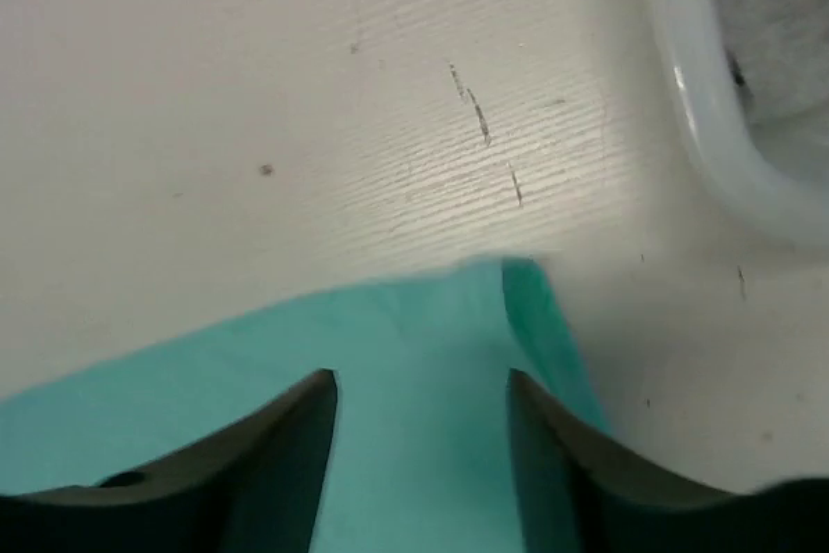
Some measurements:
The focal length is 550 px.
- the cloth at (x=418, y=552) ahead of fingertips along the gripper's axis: 0.3in
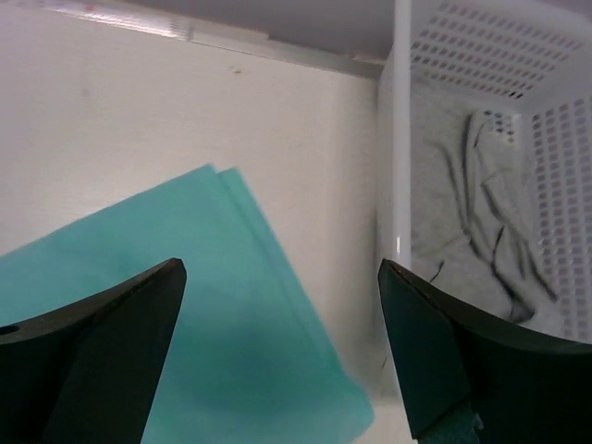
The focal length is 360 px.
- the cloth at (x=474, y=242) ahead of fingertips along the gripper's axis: 5.4in
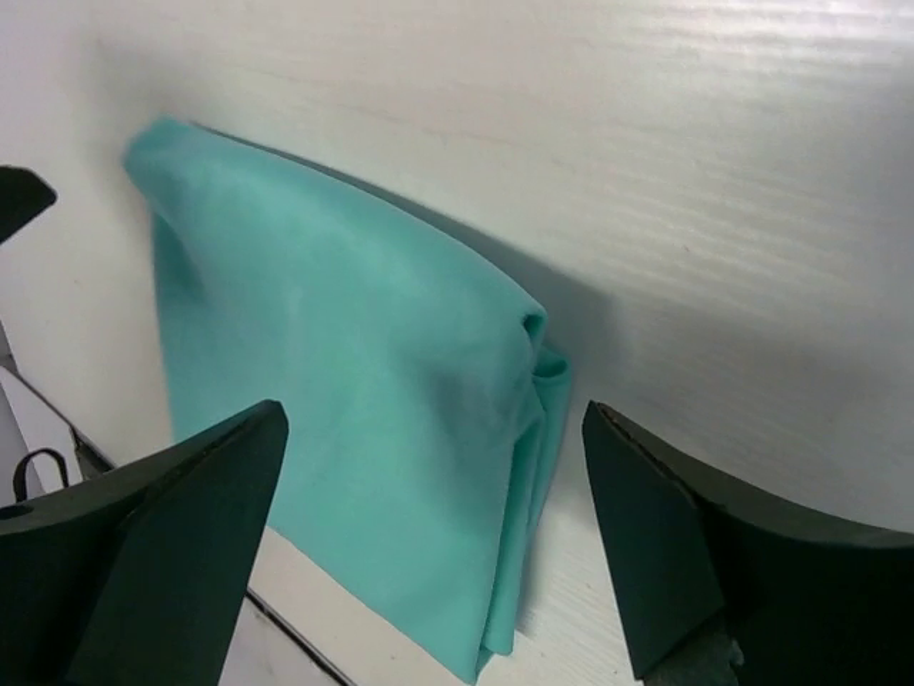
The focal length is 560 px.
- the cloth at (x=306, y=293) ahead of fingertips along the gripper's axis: 3.1in
